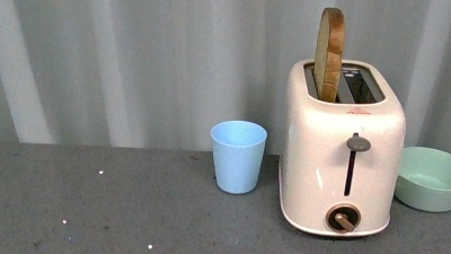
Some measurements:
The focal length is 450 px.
The real-world width of the toaster is close to 5.1 inches.
The toaster lies at roughly 19.0 inches from the camera.
